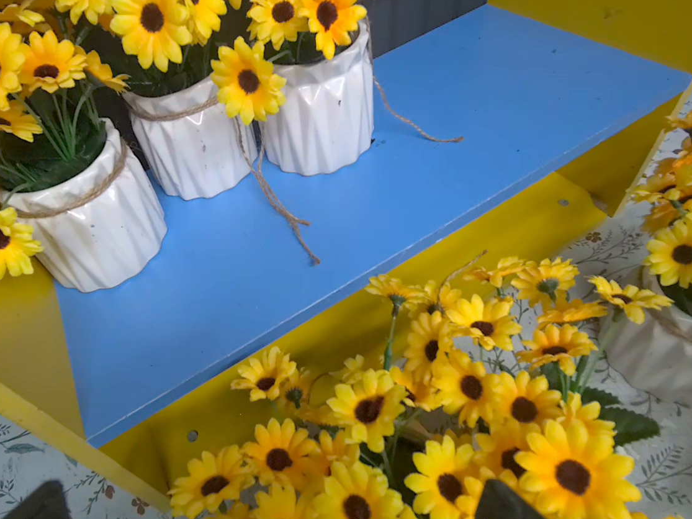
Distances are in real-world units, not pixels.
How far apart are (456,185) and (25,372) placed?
0.284 m

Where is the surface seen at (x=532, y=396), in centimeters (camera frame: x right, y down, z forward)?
(9.4, 6.7, 23.8)

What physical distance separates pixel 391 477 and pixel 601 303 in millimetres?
154

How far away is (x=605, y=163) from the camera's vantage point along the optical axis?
460 mm

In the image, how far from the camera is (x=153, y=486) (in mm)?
279

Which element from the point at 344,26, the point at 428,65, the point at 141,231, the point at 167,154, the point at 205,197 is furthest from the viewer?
the point at 428,65

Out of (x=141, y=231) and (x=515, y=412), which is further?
(x=141, y=231)

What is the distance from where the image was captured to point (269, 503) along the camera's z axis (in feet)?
0.590

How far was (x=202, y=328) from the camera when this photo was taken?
0.246 metres

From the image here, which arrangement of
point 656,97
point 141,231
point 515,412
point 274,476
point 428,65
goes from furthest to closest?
point 428,65 > point 656,97 > point 141,231 > point 515,412 > point 274,476

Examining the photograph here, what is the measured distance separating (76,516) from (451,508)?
0.988ft

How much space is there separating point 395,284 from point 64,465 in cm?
32.3

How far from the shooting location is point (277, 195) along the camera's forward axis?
0.317 m

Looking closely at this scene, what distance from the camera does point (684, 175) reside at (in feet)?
1.019

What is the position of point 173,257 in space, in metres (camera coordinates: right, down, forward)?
(-0.124, -0.001, 0.283)

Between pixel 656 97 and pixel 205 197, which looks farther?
pixel 656 97

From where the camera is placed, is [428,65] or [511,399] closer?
[511,399]

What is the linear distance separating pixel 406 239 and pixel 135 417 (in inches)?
7.64

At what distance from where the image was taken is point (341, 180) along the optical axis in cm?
32.4

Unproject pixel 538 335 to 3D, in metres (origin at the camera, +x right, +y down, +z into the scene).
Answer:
(0.110, 0.042, 0.272)

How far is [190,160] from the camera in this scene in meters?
0.290

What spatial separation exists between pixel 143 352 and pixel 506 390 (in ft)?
0.677

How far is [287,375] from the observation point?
209 mm
